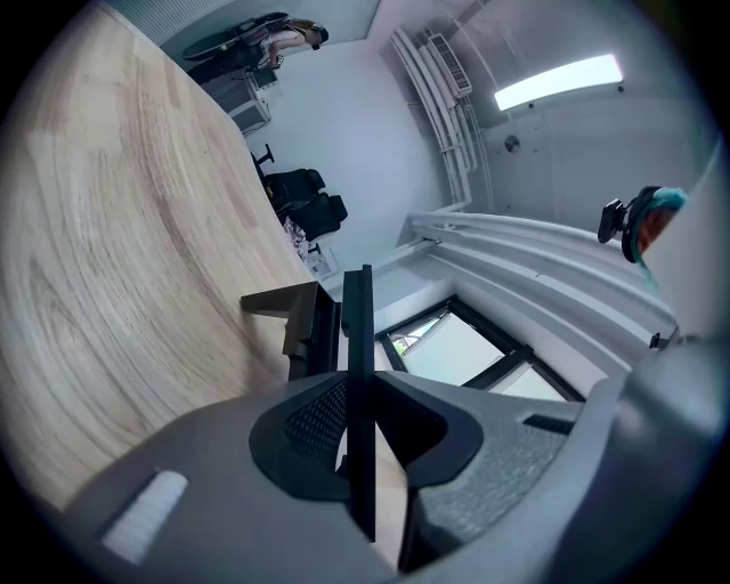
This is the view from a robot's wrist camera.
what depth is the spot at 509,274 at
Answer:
1.2 meters
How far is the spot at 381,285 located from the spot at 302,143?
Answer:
2.1 meters
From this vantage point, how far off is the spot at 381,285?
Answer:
2.0 meters
